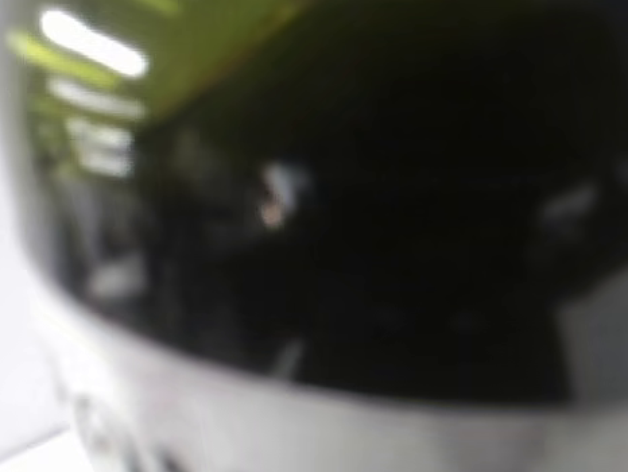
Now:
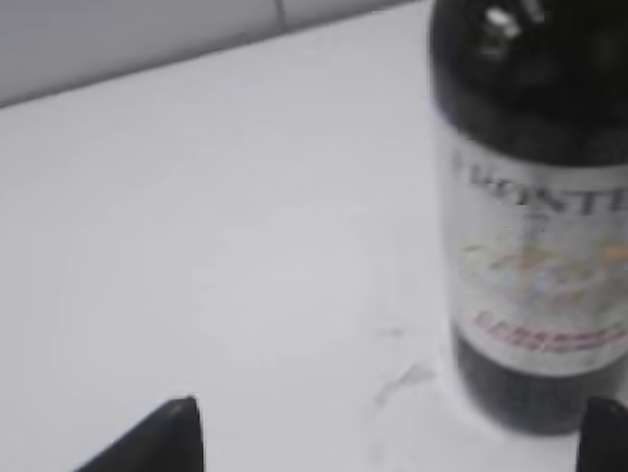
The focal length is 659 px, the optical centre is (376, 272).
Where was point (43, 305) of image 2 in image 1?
out of view
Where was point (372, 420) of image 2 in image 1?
out of view
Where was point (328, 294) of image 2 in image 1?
out of view
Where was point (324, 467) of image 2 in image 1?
out of view
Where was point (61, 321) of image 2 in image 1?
out of view
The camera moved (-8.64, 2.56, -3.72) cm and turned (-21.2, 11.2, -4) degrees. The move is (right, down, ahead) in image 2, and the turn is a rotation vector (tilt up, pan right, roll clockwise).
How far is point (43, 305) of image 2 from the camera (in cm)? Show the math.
In image 1: out of view, so can't triangulate
Depth by eye ~ 29.2 cm
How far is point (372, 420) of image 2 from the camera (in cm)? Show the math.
In image 1: out of view, so can't triangulate
Depth by eye ~ 24.2 cm
